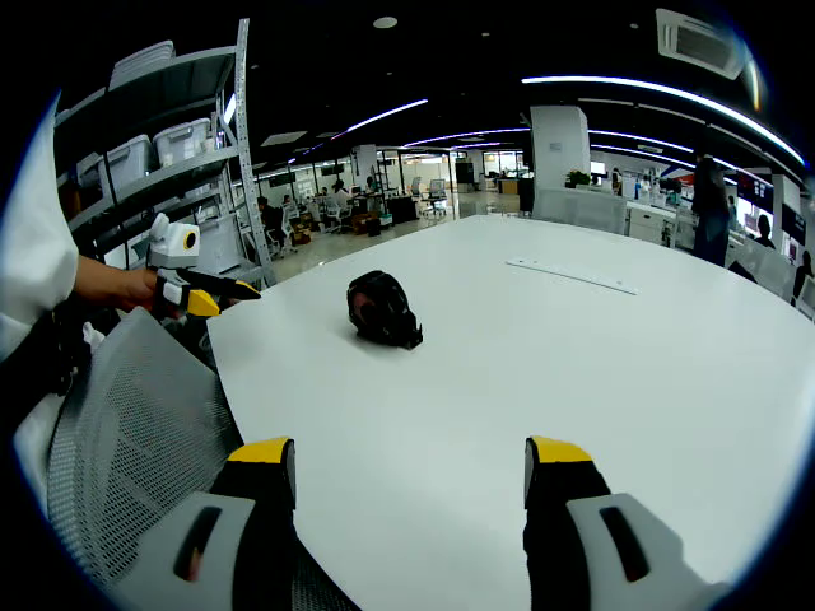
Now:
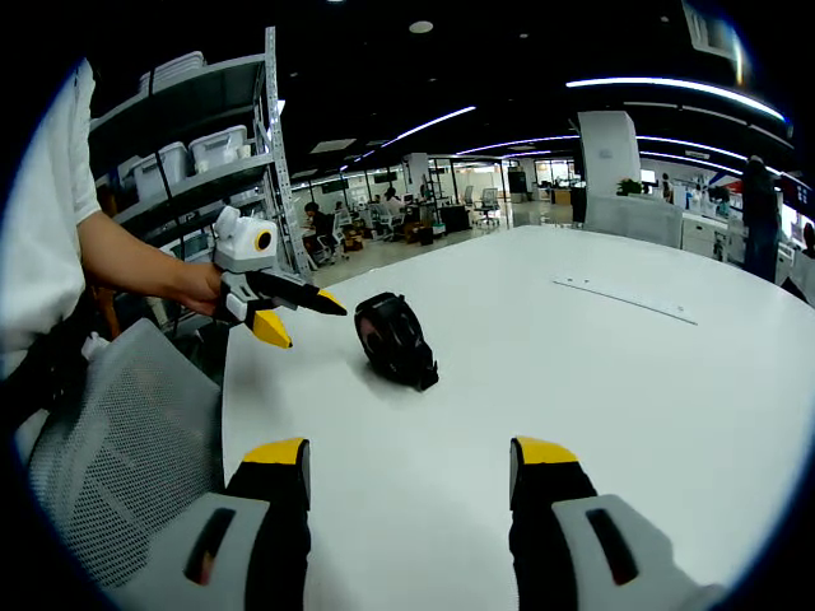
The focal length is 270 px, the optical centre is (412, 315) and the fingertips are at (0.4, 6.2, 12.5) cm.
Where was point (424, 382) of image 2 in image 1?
[413, 342]
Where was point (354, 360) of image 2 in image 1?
[344, 332]
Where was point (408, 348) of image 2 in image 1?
[398, 314]
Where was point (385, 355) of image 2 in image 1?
[378, 321]
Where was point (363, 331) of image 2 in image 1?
[356, 304]
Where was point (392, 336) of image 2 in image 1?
[386, 304]
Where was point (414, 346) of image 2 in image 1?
[402, 313]
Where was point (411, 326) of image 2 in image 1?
[401, 296]
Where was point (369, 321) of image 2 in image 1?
[364, 294]
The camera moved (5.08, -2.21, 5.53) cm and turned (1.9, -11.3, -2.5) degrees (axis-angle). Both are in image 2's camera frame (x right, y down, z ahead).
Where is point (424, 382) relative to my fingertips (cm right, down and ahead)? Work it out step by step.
Same point in image 1: (413, 342)
Lens distortion: small
Corrected for the turn = (413, 342) rotated by (-1.9, 11.3, 2.5) degrees = (466, 353)
Parallax in x = 466 − 424 = 42 px
Pixels from centre = 466 − 412 = 54 px
Depth = (focal length × move right − pixels from centre × move ahead) / parallax = (270 × 5.08 − 54 × 5.53) / 42 = (1371.6 − 298.62) / 42 = 1072.98 / 42 = 25.5 cm
Right of the camera ≈ 1.2 cm
Down from the camera ≈ 6.5 cm
Offset = (right, down, depth) − fingertips = (1.2, 6.5, 25.5) − (0.4, 6.2, 12.5) = (0.8, 0.3, 13.0) cm
Between the fingers? no
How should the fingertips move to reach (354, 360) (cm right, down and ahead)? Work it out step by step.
Same point in image 1: (344, 332)
Lens distortion: small
Corrected for the turn = (344, 332) rotated by (-1.9, 11.3, 2.5) degrees = (398, 339)
Parallax in x = 398 − 354 = 44 px
Pixels from centre = 398 − 412 = -14 px
Depth = (focal length × move right − pixels from centre × move ahead) / parallax = (270 × 5.08 − (-14) × 5.53) / 44 = (1371.6 − (-77.42)) / 44 = 1449.02 / 44 = 32.9 cm
Right of the camera ≈ -7.2 cm
Down from the camera ≈ 5.8 cm
Offset = (right, down, depth) − fingertips = (-7.2, 5.8, 32.9) − (0.4, 6.2, 12.5) = (-7.6, -0.4, 20.4) cm
Between the fingers? no
